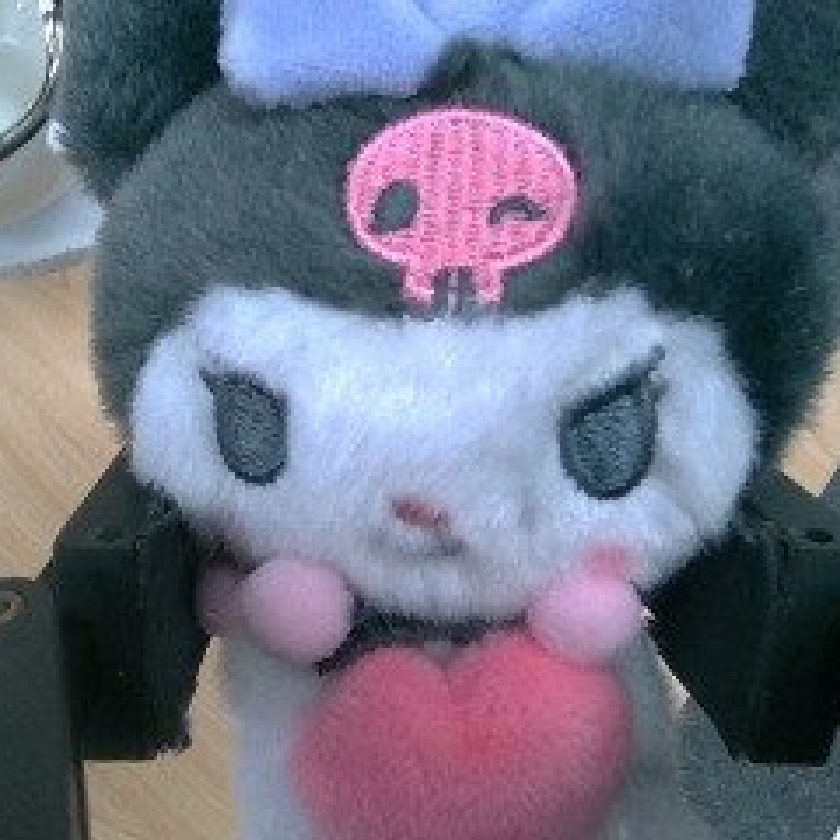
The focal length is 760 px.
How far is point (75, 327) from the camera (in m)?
0.33
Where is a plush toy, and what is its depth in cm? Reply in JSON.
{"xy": [463, 299], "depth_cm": 6.5}
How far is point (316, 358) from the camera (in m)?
0.07
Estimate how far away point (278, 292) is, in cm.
6.7
